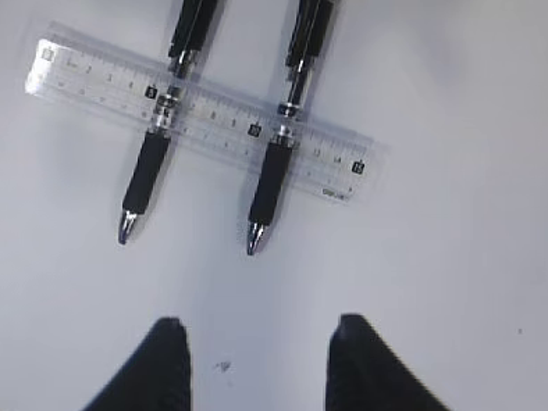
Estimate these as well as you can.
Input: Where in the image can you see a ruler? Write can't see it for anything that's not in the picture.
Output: (202, 111)
